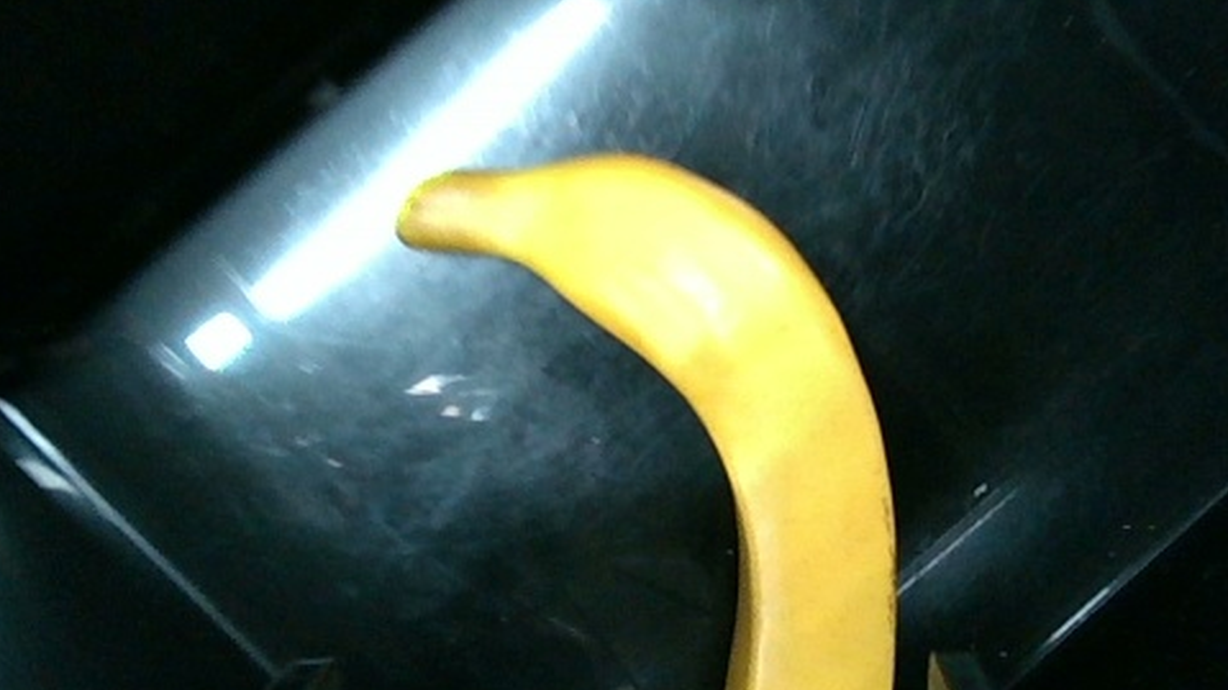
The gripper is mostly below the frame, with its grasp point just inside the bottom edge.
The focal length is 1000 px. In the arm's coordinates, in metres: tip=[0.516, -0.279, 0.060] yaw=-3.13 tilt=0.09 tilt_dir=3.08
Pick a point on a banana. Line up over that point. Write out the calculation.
Banana: at (762, 524)
Spot straight below the gripper: (636, 542)
Gap right in the image: about 0.025 m
Gap up in the image: about 0.015 m
Image right, in the arm's axes = (cos(yaw), sin(yaw)) = (cos(-3.13), sin(-3.13)) = (-1.000, -0.012)
Image up, in the arm's axes = (-sin(yaw), cos(yaw)) = (0.012, -1.000)
Move = gap right * image right + gap up * image up = 0.025 * (-1.000, -0.012) + 0.015 * (0.012, -1.000) = (-0.025, -0.015) m
Target = tip + move = (0.516, -0.279) + (-0.025, -0.015) = (0.491, -0.294) m
Length of the move = sqrt((-0.025)^2 + (-0.015)^2) = 0.029 m
Lined up before moving (within 0.02 m)? 0.029 >= 0.02, so no
